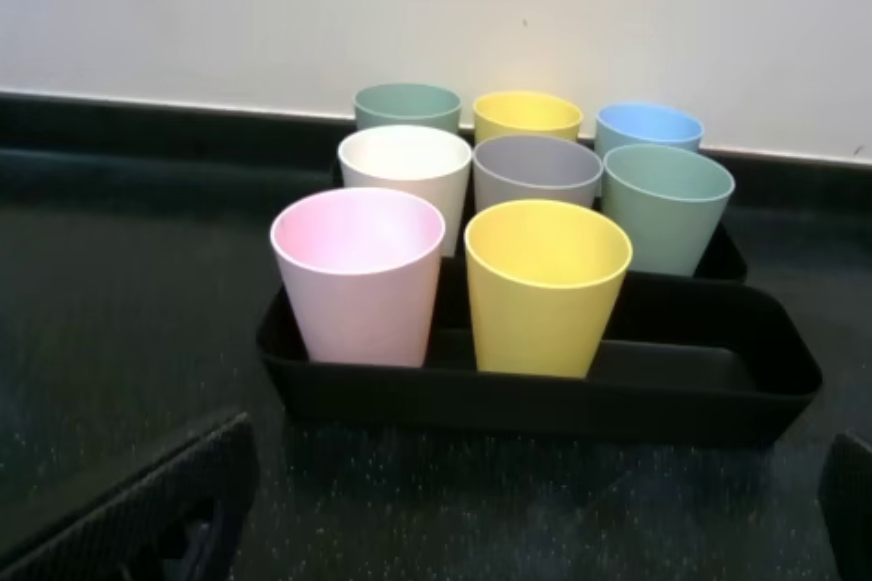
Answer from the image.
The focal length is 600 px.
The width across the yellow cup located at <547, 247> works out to 6.2 centimetres.
